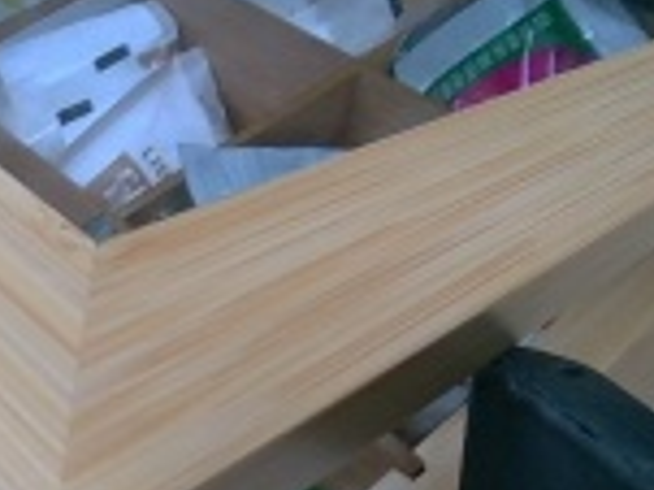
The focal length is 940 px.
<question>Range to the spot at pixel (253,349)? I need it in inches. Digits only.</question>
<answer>3.0</answer>
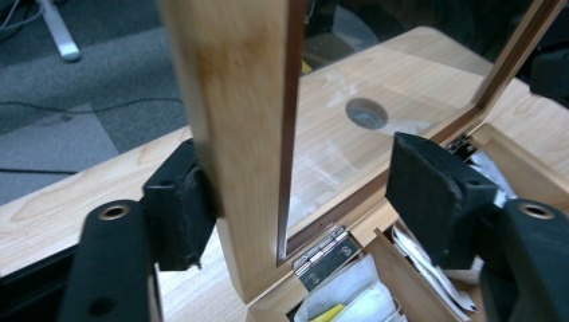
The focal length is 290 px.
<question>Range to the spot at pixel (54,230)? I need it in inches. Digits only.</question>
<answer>8.3</answer>
